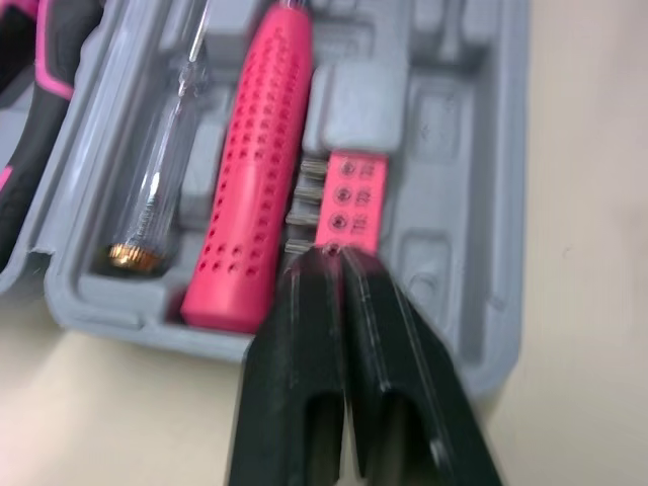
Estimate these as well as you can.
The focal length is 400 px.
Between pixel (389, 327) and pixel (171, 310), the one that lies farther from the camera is pixel (171, 310).
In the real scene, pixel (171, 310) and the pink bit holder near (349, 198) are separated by 5 cm, point to point.
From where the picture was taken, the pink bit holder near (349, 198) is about 11 cm away.
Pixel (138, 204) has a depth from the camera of 11 cm.
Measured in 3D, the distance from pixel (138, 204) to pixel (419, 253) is 8 cm.
